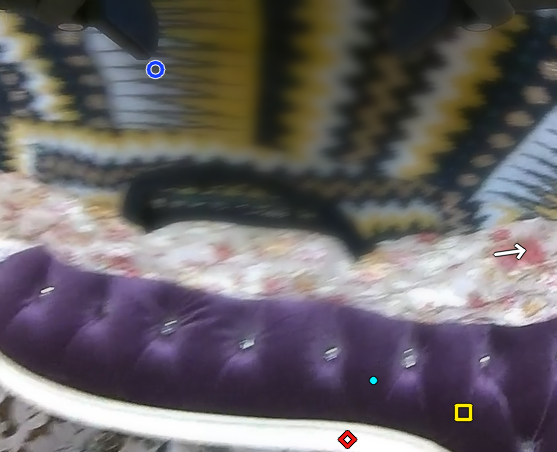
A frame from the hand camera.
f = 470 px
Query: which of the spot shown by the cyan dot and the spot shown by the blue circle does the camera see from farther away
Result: The spot shown by the cyan dot.
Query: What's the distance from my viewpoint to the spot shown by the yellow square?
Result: Approx. 18.7 inches.
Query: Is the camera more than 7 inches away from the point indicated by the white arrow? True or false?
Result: True.
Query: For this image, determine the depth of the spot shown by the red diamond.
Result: Approx. 19.7 inches.
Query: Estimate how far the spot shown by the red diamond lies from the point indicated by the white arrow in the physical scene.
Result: Approx. 12.4 inches.
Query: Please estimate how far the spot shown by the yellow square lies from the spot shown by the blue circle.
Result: Approx. 18.7 inches.
